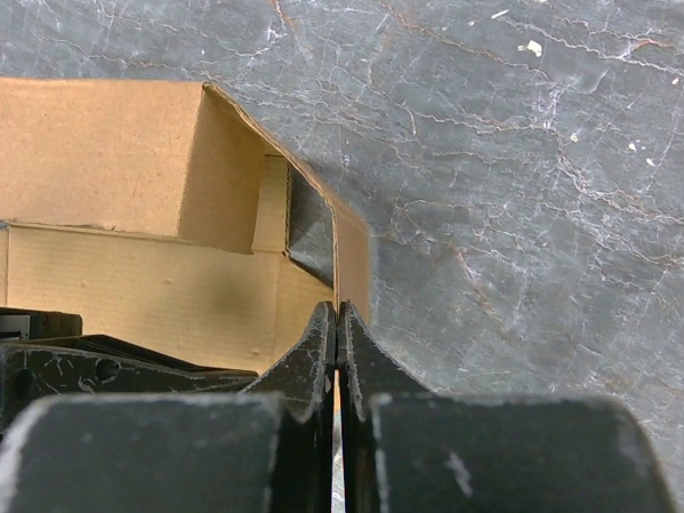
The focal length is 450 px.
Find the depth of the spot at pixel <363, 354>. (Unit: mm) Estimated at 99 mm.
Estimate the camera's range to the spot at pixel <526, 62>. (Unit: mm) That's 210 mm.
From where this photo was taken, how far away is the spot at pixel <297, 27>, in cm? Its depth is about 22.8 cm.
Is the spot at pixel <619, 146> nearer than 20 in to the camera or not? yes
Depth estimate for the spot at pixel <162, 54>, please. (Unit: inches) Close to 9.5 in.
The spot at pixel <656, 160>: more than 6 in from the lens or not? yes
